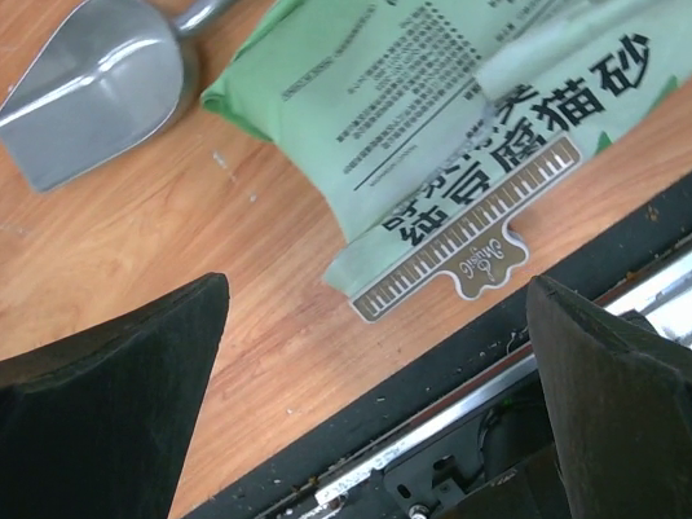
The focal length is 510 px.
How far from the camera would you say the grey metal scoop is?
around 28.8 cm
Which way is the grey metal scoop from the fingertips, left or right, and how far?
left by 15.7 cm
